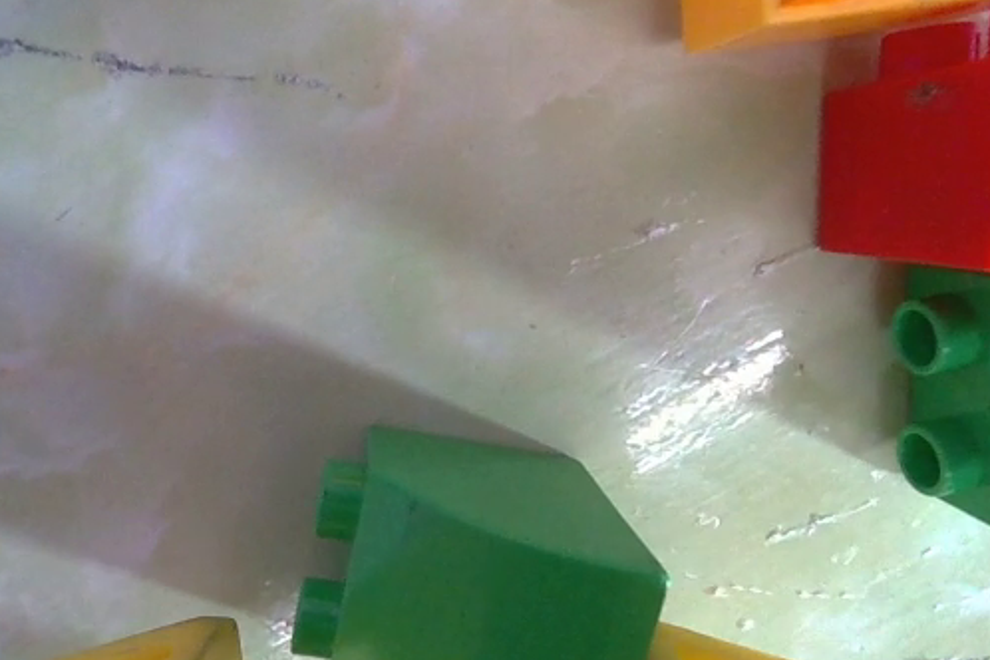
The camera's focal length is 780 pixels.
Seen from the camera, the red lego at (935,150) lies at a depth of 7.6cm.
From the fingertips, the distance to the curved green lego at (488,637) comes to 2.1cm.
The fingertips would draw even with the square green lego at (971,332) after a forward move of 1.0cm.
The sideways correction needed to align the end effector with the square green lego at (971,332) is 6.2cm to the right.
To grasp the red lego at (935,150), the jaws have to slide right.
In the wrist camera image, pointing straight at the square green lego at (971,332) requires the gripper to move up.
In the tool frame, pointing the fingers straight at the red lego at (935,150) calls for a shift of 5.0cm to the right and 5.4cm up.
